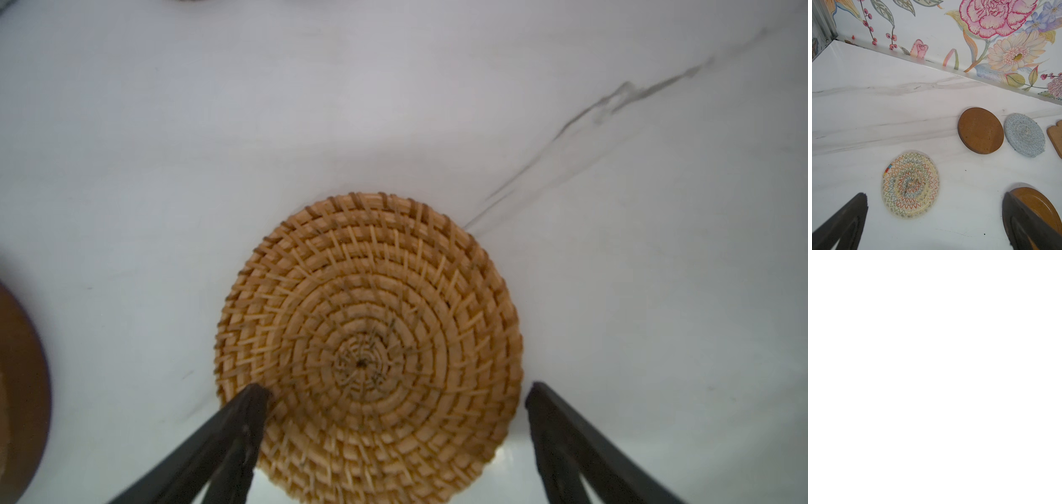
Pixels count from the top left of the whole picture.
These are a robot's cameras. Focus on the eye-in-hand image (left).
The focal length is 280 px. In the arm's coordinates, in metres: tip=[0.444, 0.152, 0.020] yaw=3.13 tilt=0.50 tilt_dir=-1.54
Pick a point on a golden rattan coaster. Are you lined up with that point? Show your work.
Golden rattan coaster: pixel (369, 347)
Where the gripper would land: (397, 402)
Error right in the picture ≈ -0.009 m
Error up in the picture ≈ 0.017 m
Picture right, in the arm's axes = (cos(yaw), sin(yaw)) = (cos(3.13), sin(3.13)) = (-1.000, 0.012)
Picture up, in the arm's axes = (-sin(yaw), cos(yaw)) = (-0.012, -1.000)
Move = error right × picture right + error up × picture up = -0.009 × (-1.000, 0.012) + 0.017 × (-0.012, -1.000) = (0.009, -0.017) m
Goal = tip + move = (0.444, 0.152) + (0.009, -0.017) = (0.453, 0.135) m
Distance to move = √(0.009² + (-0.017)²) = 0.019 m
Lined up (within 0.02 m)? 0.019 < 0.02, so yes
